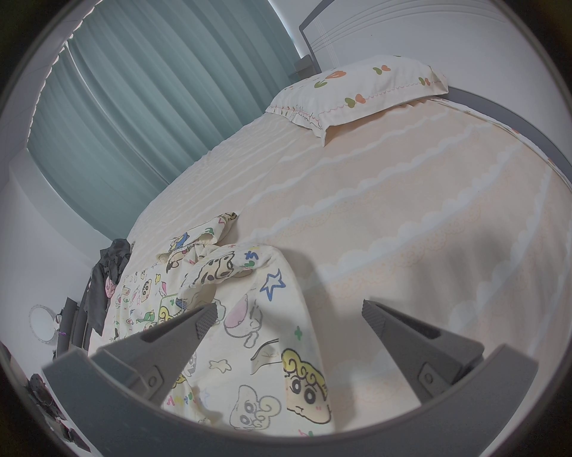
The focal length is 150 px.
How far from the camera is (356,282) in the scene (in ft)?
0.36

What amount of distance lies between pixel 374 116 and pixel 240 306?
0.39m

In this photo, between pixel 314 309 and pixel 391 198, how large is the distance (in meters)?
0.13

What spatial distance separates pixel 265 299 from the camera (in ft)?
0.34

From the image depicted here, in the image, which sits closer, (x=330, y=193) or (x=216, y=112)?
(x=330, y=193)

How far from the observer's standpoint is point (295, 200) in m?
0.20

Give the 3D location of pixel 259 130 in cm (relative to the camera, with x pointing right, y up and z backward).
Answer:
(-11.2, 40.3, -56.4)

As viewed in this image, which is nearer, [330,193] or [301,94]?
[330,193]

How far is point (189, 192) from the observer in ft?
1.65

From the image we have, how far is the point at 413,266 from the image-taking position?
94 mm

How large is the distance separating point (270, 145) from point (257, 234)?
0.30 metres

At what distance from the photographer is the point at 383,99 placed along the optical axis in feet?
0.73

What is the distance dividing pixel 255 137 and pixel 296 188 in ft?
1.47

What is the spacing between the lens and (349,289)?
10.8 centimetres

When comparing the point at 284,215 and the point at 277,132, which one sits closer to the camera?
the point at 284,215

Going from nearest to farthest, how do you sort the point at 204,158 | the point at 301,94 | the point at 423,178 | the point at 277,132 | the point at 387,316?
the point at 387,316
the point at 423,178
the point at 301,94
the point at 277,132
the point at 204,158

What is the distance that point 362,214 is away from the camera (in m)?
0.14

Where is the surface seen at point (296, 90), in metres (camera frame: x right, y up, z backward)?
(0.036, 0.457, -0.404)

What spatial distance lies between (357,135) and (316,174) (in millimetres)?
122

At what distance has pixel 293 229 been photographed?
6.67 inches

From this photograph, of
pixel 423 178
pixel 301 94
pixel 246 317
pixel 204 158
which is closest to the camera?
pixel 246 317

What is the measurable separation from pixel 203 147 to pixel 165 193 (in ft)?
1.89

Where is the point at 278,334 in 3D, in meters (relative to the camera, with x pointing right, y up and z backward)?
(-0.005, -0.073, -0.092)
